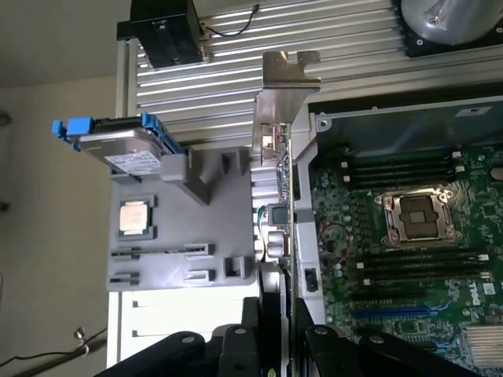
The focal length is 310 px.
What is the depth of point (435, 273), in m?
0.388
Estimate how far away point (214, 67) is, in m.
0.526
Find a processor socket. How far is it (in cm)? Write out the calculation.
Pixel: (418, 214)
Endpoints: (385, 221), (449, 213)
Size in pixels = √((449 − 385)² + (221 − 213)²) = 64 px
True size ≈ 8.4 cm
Depth = focal length × true size ÷ size in pixels = 310 × 8.4 ÷ 64 = 40.7 cm
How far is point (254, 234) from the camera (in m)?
0.449
